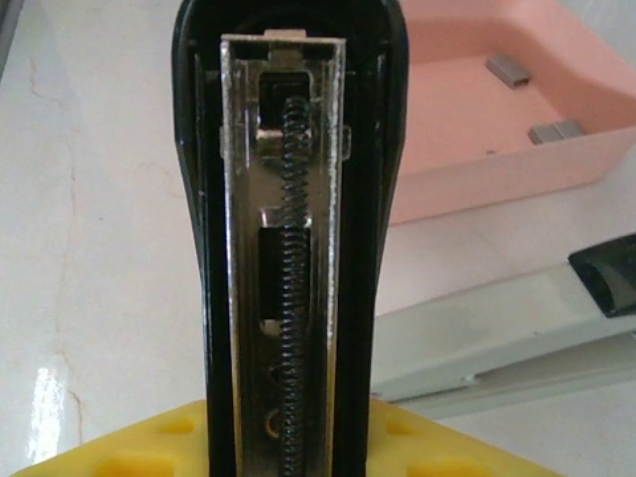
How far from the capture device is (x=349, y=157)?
0.061 m

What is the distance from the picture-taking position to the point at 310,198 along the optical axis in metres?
0.060

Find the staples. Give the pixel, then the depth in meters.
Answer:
(510,66), 0.325 meters

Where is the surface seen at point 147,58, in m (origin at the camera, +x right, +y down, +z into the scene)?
(-0.111, -0.117, 0.333)

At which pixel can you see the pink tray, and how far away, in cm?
[497, 175], 23.3 cm

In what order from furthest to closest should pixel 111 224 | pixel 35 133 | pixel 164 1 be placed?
pixel 164 1 > pixel 35 133 > pixel 111 224

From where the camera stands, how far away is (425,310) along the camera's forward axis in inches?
7.07

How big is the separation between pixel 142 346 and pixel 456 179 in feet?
0.489

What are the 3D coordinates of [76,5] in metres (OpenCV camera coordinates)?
(-0.179, -0.172, 0.372)

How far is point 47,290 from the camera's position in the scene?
0.223 metres

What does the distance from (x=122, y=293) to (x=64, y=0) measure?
0.274 metres

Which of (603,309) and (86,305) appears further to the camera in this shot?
(86,305)

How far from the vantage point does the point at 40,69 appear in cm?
32.3

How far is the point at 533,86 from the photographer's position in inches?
12.55

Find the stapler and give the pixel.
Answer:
[285, 188]

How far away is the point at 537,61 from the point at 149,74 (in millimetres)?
235

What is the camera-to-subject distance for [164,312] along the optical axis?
8.63 inches

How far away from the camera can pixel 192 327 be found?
21.5cm

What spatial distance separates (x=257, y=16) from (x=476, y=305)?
140mm

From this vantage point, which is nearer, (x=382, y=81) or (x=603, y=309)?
(x=382, y=81)
